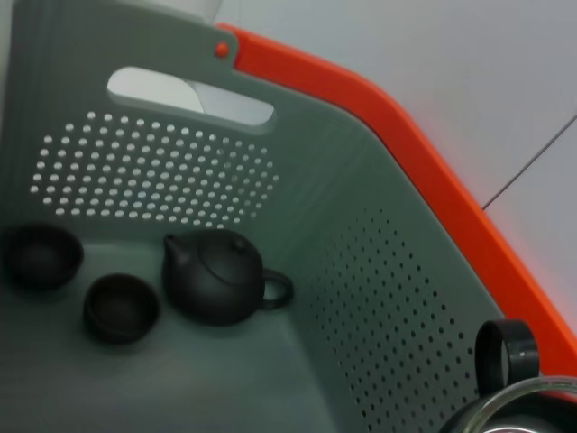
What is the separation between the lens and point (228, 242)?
16.47 inches

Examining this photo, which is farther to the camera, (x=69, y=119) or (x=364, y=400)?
(x=364, y=400)

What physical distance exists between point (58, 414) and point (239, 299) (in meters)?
0.140

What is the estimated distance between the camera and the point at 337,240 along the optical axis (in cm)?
42.4

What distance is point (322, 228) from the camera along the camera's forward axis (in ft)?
1.440

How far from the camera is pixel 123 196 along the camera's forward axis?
15.27 inches

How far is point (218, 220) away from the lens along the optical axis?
1.429ft

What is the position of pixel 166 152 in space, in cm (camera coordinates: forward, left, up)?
(36.9, 8.6, 4.6)

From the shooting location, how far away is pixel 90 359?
35.0 centimetres

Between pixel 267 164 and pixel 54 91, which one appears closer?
pixel 54 91

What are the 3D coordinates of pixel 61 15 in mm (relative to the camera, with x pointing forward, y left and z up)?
(276, 116, 102)

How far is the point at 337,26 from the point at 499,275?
0.254m

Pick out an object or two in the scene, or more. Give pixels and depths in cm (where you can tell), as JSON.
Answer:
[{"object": "dark round teapot", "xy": [215, 275], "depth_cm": 39.8}, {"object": "lifted teacup", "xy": [517, 411]}]

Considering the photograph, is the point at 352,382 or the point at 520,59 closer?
the point at 520,59

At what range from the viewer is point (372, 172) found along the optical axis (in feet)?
1.262

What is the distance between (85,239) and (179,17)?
0.605 feet

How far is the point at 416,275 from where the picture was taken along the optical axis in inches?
14.04

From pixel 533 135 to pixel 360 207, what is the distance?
0.419ft
